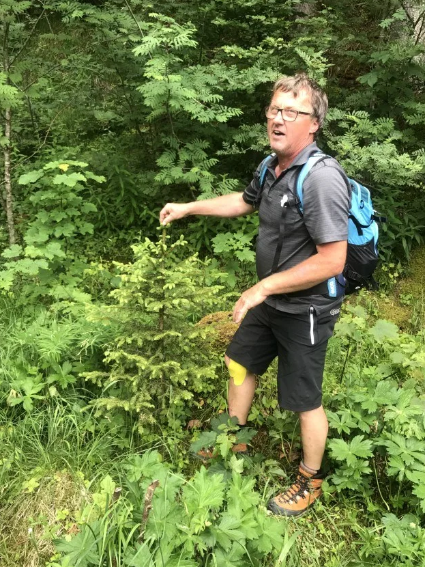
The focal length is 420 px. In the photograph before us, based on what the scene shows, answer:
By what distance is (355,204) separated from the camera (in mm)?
2192

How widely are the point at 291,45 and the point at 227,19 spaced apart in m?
1.01

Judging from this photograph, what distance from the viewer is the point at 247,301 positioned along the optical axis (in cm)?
210

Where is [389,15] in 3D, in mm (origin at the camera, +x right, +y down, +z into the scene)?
(2198, -3318, 5046)

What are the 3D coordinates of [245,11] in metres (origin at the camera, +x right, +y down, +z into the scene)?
(0.37, -3.03, 4.58)

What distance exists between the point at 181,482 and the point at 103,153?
14.0 ft

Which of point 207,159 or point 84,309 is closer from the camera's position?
point 84,309

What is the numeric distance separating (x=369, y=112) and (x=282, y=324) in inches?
136

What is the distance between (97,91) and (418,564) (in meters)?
5.75

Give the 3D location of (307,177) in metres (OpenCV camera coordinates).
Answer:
(0.48, -0.54, 2.08)

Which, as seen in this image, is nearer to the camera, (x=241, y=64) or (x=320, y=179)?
(x=320, y=179)

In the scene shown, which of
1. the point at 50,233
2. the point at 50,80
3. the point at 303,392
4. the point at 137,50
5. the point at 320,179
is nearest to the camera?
the point at 320,179

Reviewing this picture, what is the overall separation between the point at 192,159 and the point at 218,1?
5.81 feet

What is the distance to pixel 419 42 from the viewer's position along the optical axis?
14.1ft

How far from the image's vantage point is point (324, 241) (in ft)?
6.56

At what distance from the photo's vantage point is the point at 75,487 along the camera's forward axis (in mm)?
2542

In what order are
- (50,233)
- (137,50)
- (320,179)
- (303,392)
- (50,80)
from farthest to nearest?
(50,80), (50,233), (137,50), (303,392), (320,179)

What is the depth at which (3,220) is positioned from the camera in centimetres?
503

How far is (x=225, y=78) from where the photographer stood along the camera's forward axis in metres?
4.03

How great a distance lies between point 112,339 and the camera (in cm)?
323

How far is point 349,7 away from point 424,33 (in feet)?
9.86

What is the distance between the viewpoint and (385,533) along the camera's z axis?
7.31 feet
